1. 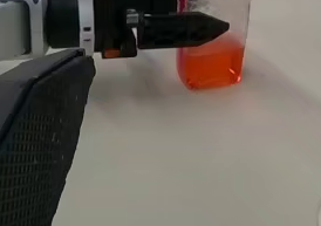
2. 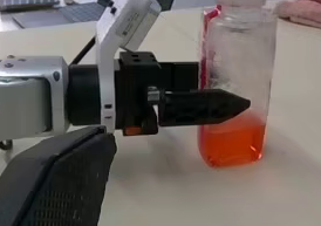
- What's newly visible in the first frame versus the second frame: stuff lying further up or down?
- down
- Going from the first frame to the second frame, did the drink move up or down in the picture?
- down
